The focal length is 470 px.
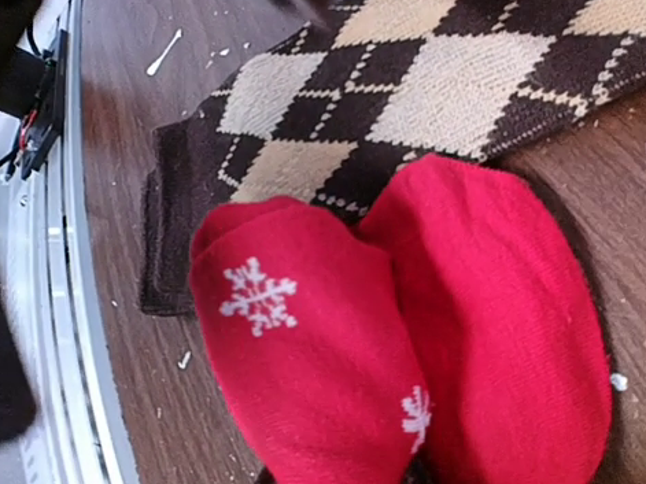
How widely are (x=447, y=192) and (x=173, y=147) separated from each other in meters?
0.116

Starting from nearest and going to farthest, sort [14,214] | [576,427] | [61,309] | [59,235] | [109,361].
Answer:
[576,427] < [109,361] < [61,309] < [59,235] < [14,214]

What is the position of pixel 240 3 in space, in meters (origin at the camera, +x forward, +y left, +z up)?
(0.186, 0.037, 0.106)

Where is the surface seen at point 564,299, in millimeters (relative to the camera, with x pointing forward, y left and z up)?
(76, -43, -11)

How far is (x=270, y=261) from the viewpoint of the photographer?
80 mm

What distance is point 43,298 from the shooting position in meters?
0.252

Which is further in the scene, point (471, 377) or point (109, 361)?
point (109, 361)

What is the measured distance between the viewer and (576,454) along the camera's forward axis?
2.65 inches

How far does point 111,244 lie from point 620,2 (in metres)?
0.217

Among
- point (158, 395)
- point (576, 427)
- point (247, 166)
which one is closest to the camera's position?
point (576, 427)

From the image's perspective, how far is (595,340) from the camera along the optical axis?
7.4 cm

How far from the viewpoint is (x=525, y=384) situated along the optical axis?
0.073 metres

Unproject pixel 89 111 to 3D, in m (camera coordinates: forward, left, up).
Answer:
(0.272, 0.154, 0.084)

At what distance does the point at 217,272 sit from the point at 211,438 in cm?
8.2

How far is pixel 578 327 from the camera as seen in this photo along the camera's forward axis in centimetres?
7.4

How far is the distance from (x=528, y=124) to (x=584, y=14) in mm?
30

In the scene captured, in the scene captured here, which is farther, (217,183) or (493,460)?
(217,183)

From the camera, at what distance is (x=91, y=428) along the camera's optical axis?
0.190 metres

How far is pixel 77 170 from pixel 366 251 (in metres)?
0.242

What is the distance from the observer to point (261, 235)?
0.082 m

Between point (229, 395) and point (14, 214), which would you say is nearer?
point (229, 395)

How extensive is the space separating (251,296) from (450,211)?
0.135ft

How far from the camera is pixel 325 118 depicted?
0.414ft
